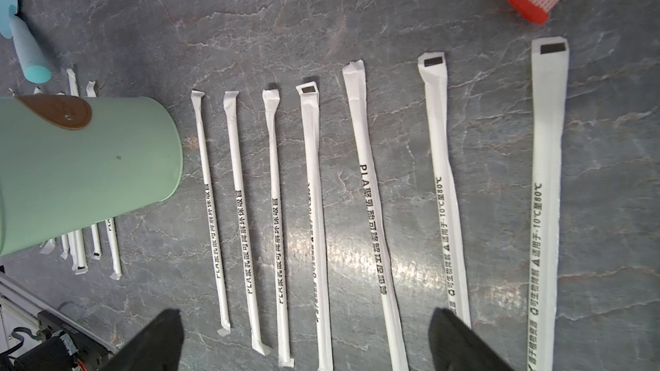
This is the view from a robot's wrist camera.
distance, fingertips to the mint-green cup: 20.2 cm
